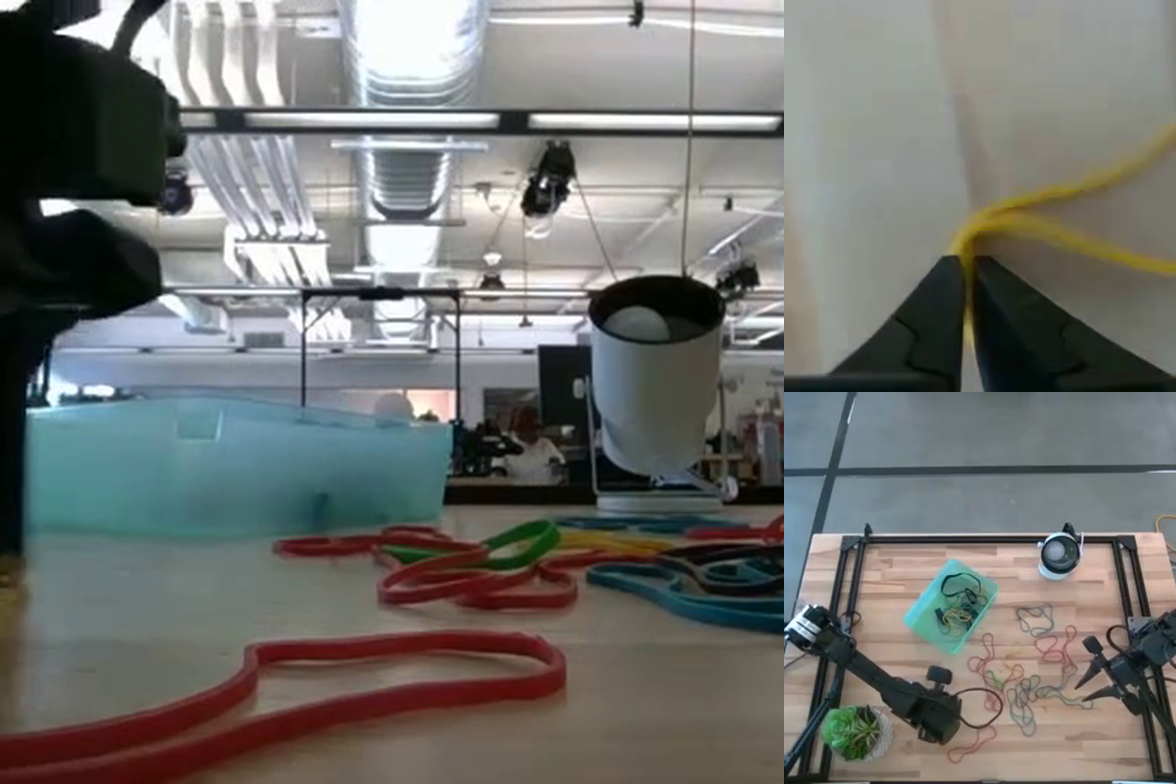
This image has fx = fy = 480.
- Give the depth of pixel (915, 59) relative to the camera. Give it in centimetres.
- Depth: 7.5cm.
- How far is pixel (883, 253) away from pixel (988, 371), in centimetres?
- Estimated: 2.8cm.
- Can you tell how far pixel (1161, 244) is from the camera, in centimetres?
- The camera is 7.6cm from pixel (1161, 244).
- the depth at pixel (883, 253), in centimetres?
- Roughly 8.2cm from the viewpoint.
